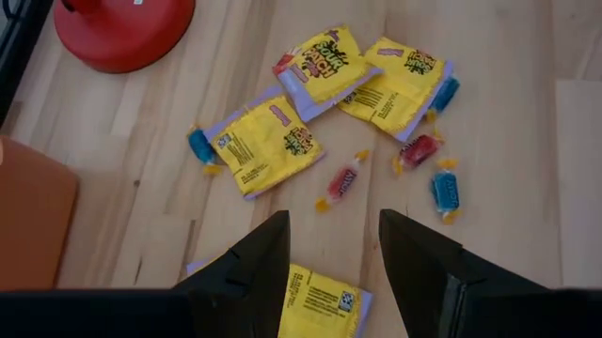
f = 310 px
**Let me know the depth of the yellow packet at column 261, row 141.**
25.7 centimeters

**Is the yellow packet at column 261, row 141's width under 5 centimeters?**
no

